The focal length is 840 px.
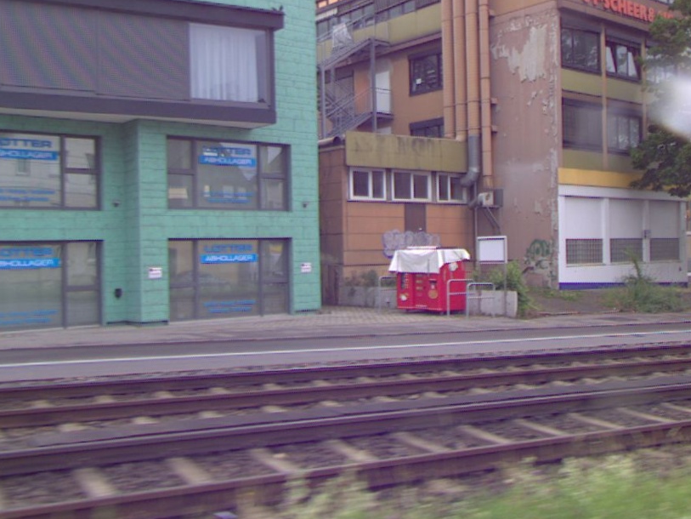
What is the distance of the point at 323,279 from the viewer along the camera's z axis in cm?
3242

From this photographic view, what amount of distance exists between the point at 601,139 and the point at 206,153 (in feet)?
58.8

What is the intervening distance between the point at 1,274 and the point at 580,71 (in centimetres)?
2352

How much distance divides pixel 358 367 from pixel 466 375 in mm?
1544

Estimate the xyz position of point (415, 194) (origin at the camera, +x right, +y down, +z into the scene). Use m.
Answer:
(2.89, -2.57, 34.34)

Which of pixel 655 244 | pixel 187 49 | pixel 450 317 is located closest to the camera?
pixel 450 317

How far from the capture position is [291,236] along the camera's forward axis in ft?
90.3

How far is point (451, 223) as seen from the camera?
117 ft

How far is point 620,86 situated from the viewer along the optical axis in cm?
3617

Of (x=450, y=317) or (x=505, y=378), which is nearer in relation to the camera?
(x=505, y=378)

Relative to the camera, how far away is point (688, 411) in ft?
23.3

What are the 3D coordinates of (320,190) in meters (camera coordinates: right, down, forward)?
(-0.96, -2.59, 32.63)

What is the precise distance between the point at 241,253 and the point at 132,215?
3.93 m

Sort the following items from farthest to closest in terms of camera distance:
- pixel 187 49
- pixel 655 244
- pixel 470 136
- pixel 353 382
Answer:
pixel 655 244 > pixel 470 136 > pixel 187 49 > pixel 353 382

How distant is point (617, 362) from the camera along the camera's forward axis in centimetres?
1125

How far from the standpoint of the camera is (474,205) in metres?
36.3

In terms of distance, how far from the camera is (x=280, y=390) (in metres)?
8.79

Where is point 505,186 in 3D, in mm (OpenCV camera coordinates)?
(6749, -2941, 35003)

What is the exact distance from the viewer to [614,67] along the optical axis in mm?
41357

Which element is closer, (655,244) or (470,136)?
(470,136)

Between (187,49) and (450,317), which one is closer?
(450,317)

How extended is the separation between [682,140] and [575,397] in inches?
1002

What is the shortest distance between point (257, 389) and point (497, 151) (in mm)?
28152
